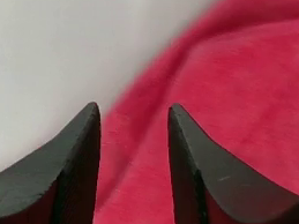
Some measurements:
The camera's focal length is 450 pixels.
the spot at column 235, row 105 observed depth:
27.3 centimetres
the spot at column 65, row 45 observed depth:
28.8 centimetres
the spot at column 254, row 159 observed depth:
27.3 centimetres
the spot at column 209, row 52 observed depth:
27.2 centimetres
the spot at column 119, row 39 observed depth:
28.5 centimetres
the spot at column 230, row 124 observed depth:
27.4 centimetres
the spot at column 210, row 46 observed depth:
27.2 centimetres
